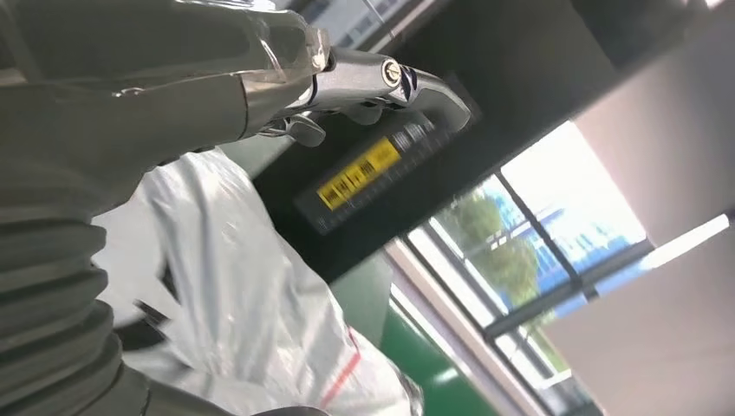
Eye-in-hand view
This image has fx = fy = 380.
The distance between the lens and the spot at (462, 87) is 0.31 meters.
